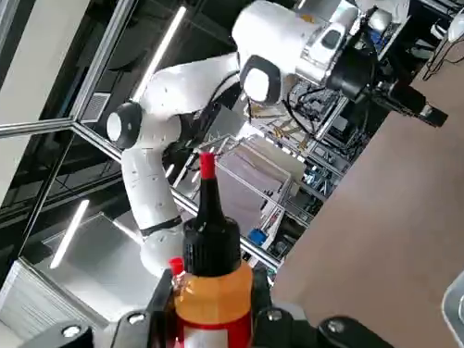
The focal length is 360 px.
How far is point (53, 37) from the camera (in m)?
2.746
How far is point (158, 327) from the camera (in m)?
0.115
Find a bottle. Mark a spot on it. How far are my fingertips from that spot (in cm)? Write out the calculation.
Where the fingertips would meet: at (217, 282), depth ≈ 15.6 cm
Bottle: at (212, 303), depth ≈ 12.2 cm
Ahead = object depth − fingertip depth = 12.2 − 15.6 = -3.4 cm
Right of the fingertips ≈ 0.0 cm
Down from the fingertips ≈ -0.5 cm
Straight-line distance = √(ahead² + right² + down²) = √((-3.4)² + 0.0² + (-0.5)²) = 3.4 cm
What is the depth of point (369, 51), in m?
0.508
